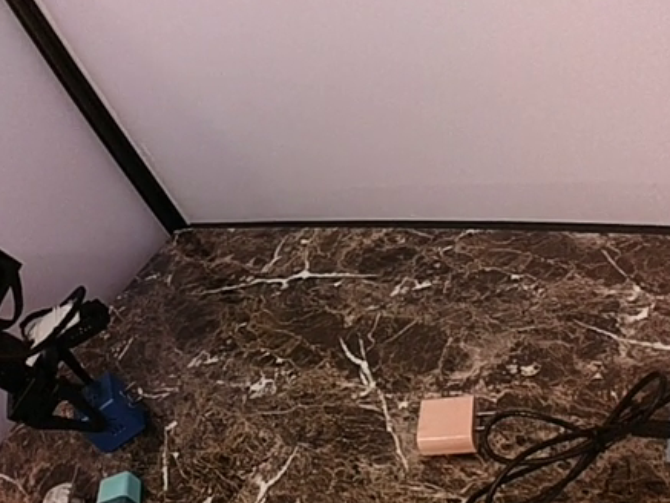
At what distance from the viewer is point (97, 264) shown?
83.1cm

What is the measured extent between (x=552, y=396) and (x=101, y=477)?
1.521ft

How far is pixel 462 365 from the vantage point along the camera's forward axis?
43.2 centimetres

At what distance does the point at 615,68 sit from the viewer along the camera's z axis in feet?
1.297

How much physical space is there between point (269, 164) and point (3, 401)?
55.1 centimetres

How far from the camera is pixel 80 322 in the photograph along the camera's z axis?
467mm

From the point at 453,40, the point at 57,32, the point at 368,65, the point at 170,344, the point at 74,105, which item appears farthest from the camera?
the point at 74,105

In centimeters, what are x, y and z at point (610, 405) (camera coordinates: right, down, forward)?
(20.7, 11.2, 34.3)

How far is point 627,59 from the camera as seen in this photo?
38.4 cm

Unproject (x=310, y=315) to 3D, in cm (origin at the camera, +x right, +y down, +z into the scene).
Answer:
(-2.7, 6.9, 56.8)

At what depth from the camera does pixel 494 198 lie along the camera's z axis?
1.856ft

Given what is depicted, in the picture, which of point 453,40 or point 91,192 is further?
point 91,192

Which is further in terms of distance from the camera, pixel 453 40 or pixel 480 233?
pixel 480 233

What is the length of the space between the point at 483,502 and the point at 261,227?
22.42 inches

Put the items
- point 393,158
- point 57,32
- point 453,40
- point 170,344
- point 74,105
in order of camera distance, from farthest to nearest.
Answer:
point 74,105
point 57,32
point 170,344
point 393,158
point 453,40

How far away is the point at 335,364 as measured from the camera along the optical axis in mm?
496

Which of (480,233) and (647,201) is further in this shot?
(480,233)

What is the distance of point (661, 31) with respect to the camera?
1.152 feet

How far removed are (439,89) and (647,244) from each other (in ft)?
0.831

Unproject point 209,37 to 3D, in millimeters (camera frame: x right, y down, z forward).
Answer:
(-151, -264, 597)

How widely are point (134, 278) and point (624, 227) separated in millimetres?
721

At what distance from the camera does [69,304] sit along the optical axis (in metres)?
0.480

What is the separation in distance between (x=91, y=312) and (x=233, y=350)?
17.0 cm
